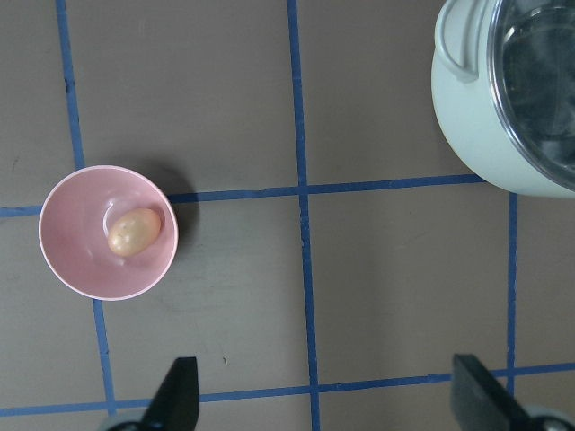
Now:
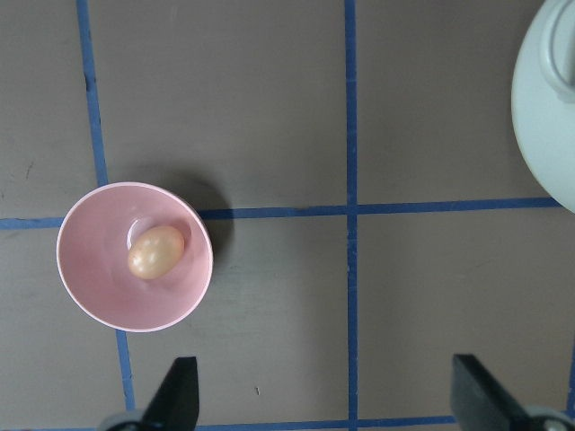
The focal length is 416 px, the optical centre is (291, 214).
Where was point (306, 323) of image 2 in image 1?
[267, 295]
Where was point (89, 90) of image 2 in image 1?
[68, 92]
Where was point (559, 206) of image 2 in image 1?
[483, 182]
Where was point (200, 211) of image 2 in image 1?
[168, 195]
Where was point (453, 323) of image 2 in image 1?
[398, 290]
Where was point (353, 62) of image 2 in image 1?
[297, 62]
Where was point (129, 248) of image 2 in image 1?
[107, 228]
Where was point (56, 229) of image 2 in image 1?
[39, 216]
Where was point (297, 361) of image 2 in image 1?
[261, 331]
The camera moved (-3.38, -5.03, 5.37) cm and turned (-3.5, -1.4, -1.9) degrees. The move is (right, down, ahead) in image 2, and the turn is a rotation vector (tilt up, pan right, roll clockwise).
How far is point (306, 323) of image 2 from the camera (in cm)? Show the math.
Same point in image 1: (267, 295)
Lens distortion: small
With the camera's turn undone = (267, 295) rotated by (3.5, 1.4, 1.9) degrees = (275, 268)
Shift in y = 268 - 323 = -55 px
Pixels from centre = 268 - 214 = 54 px
Depth = (focal length * move down - pixels from centre * move ahead) / shift = (416 * (-5.03) - 54 * 5.37) / (-55) = (-2092.48 - 289.98) / (-55) = -2382.46 / (-55) = 43.3 cm
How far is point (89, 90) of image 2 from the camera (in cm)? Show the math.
Same point in image 1: (68, 92)
Lens distortion: small
With the camera's turn undone = (68, 92) rotated by (3.5, 1.4, 1.9) degrees = (81, 58)
Shift in y = 58 - 90 = -32 px
Pixels from centre = 58 - 214 = -156 px
Depth = (focal length * move down - pixels from centre * move ahead) / shift = (416 * (-5.03) - (-156) * 5.37) / (-32) = (-2092.48 - (-837.72)) / (-32) = -1254.76 / (-32) = 39.2 cm
